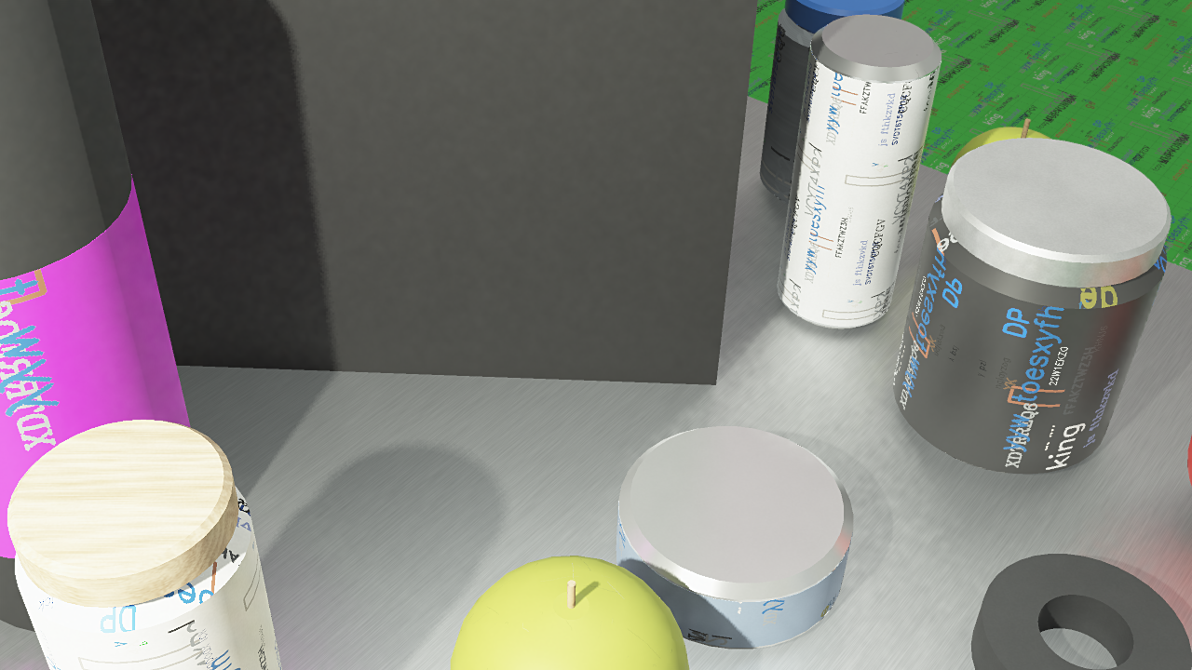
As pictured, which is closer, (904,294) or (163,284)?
(163,284)

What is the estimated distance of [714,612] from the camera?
0.467m

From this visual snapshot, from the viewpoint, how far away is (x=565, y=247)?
1.789 feet

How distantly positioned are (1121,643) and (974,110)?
176.1 centimetres

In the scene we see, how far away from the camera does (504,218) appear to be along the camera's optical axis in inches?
21.13

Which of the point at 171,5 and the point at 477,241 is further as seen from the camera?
the point at 477,241

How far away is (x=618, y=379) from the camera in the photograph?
590 millimetres

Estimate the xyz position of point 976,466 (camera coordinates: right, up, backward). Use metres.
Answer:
(0.155, -0.054, -0.554)

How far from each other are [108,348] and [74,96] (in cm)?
8.4

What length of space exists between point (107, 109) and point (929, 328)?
0.312 m

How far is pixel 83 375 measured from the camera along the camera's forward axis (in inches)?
16.50

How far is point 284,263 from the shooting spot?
55.4cm

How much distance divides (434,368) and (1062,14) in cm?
208.8

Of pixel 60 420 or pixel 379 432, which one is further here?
pixel 379 432

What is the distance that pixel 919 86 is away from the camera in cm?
54.1

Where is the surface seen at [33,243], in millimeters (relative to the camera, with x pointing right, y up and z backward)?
(-159, 26, -384)

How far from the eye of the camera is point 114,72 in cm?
50.0
